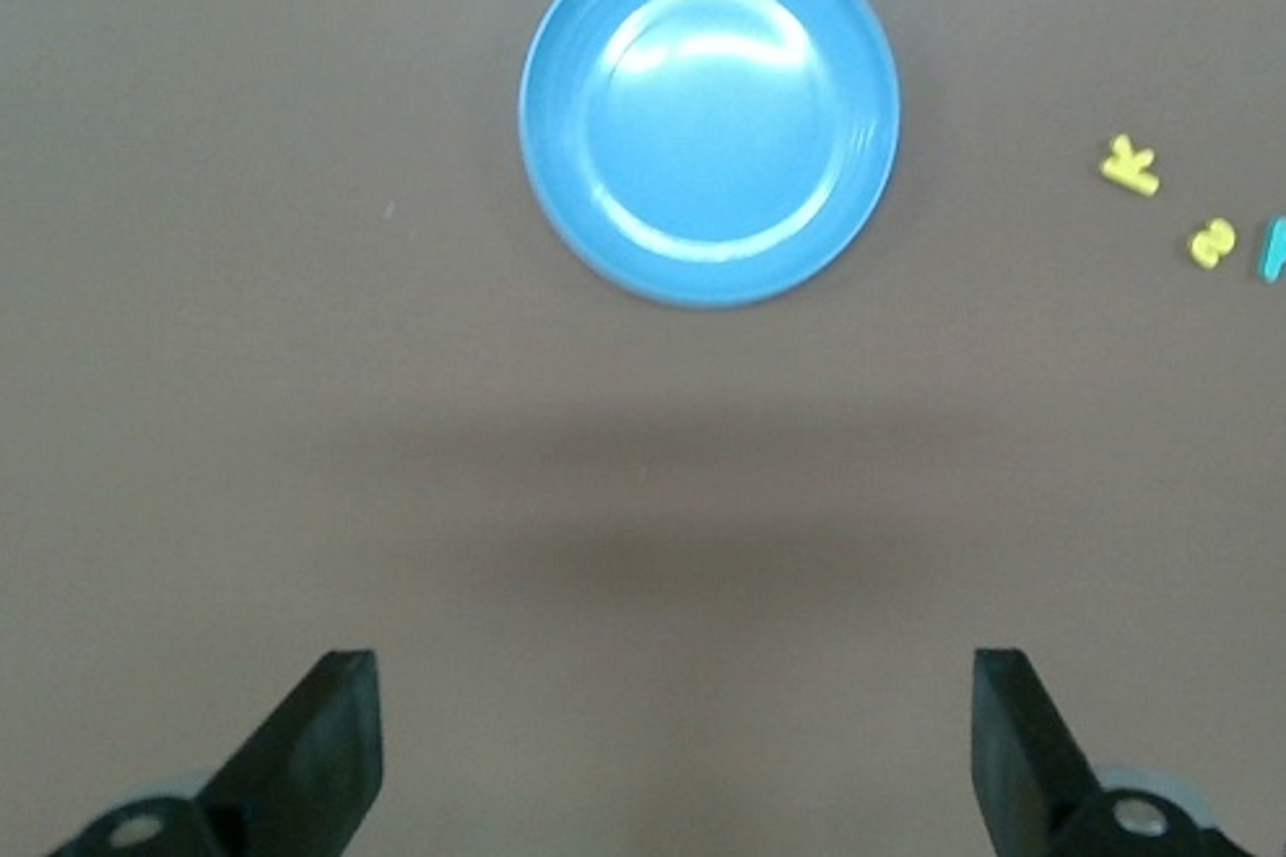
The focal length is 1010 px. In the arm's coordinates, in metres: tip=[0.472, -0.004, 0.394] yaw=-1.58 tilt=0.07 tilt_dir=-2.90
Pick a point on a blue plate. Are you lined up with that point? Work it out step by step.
Blue plate: at (710, 79)
Spot straight below the gripper: (711, 294)
Gap right in the image ≈ 0.002 m
Gap up in the image ≈ 0.114 m
Image right, in the arm's axes = (cos(yaw), sin(yaw)) = (cos(-1.58), sin(-1.58)) = (-0.009, -1.000)
Image up, in the arm's axes = (-sin(yaw), cos(yaw)) = (1.000, -0.009)
Move = gap right · image right + gap up · image up = 0.002 · (-0.009, -1.000) + 0.114 · (1.000, -0.009) = (0.114, -0.003) m
Goal = tip + move = (0.472, -0.004) + (0.114, -0.003) = (0.586, -0.007) m
Length of the move = √(0.114² + (-0.003)²) = 0.114 m
Lined up (within 0.02 m)? 0.114 ≥ 0.02, so no
